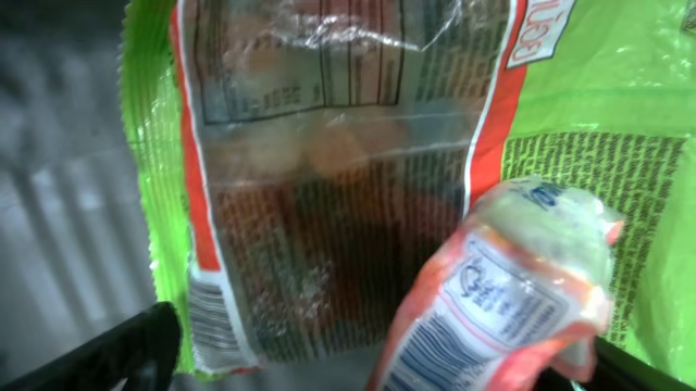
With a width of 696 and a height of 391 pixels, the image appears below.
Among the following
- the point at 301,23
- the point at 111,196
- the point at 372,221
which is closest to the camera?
the point at 301,23

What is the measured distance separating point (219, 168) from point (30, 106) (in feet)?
0.25

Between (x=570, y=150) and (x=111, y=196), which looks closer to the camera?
(x=570, y=150)

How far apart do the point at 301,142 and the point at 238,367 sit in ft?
0.23

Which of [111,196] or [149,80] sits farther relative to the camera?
[111,196]

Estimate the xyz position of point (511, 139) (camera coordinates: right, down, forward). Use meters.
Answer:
(0.041, -0.015, 0.090)

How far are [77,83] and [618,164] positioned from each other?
154 millimetres

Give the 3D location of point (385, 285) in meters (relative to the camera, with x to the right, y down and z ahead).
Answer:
(0.010, 0.025, 0.098)

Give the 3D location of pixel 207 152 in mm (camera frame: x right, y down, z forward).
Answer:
(-31, -10, 77)

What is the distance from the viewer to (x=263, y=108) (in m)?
0.07

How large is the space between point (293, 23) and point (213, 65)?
0.02m

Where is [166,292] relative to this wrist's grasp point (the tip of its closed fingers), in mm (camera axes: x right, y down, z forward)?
(-54, -5, 10)

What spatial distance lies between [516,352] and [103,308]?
0.13 metres

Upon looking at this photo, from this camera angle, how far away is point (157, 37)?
0.08 m

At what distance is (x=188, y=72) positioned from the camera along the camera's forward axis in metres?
0.07

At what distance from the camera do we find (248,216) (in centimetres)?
8.2

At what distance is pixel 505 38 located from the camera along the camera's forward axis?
7.1cm

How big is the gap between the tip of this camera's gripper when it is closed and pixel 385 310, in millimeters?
13

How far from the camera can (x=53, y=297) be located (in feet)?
0.39

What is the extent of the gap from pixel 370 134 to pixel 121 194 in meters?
0.09

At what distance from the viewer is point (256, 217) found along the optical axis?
0.08 metres

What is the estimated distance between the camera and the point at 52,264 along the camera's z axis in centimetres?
11.6

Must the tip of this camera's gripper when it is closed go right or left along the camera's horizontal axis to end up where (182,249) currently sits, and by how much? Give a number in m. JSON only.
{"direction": "left", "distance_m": 0.045}

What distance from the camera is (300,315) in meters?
0.10

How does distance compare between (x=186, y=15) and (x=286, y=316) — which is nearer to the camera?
(x=186, y=15)

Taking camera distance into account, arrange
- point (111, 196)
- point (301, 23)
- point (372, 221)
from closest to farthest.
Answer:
point (301, 23) → point (372, 221) → point (111, 196)

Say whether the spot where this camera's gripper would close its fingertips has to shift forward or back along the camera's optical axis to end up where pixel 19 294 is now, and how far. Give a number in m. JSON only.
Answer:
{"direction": "forward", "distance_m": 0.020}
